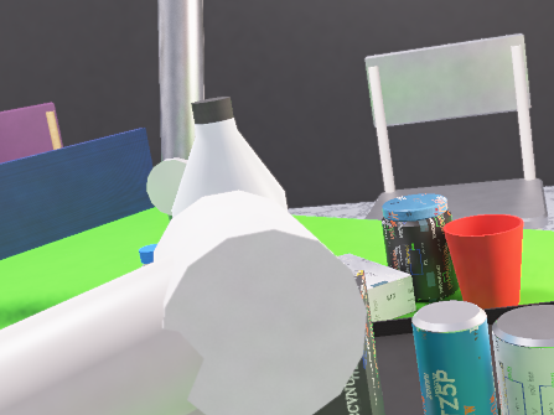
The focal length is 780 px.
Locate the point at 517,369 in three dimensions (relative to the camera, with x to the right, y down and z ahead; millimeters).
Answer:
(174, 118, 579)

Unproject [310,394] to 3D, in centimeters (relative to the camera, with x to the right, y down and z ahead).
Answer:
(1.4, 7.9, 33.5)

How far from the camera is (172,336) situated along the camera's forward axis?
0.317 meters

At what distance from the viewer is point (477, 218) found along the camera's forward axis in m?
0.960

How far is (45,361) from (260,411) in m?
0.093

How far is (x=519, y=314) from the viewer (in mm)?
615

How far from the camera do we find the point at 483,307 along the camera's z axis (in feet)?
2.993

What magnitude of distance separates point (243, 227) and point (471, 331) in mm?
283

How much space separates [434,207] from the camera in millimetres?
945

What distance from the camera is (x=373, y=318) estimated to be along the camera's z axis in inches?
36.33

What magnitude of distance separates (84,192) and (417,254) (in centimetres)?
93.4

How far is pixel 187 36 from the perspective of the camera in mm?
1011

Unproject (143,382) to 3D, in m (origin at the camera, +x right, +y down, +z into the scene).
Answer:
(-0.053, 0.069, 0.309)

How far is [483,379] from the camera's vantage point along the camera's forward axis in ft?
1.859

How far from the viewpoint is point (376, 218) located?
6.520 ft
